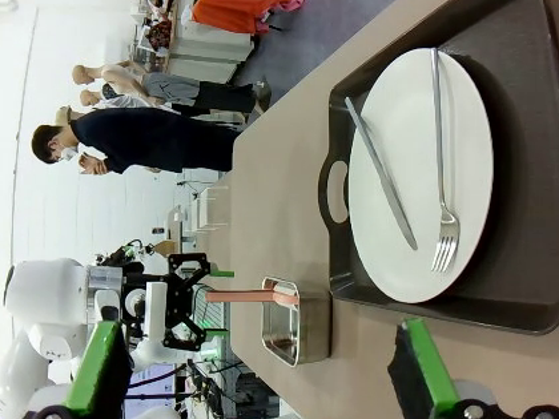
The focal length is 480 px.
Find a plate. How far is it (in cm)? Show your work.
Pixel: (397, 112)
Endpoints: (407, 302), (431, 70)
Size in the image = √((431 − 407)² + (302 − 70)²) = 233 px
True size ≈ 23.6 cm
Depth = focal length × true size / size in the image = 480 × 23.6 / 233 = 48.6 cm
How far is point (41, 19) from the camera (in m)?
4.184
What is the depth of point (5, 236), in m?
4.076
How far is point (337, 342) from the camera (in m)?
0.674
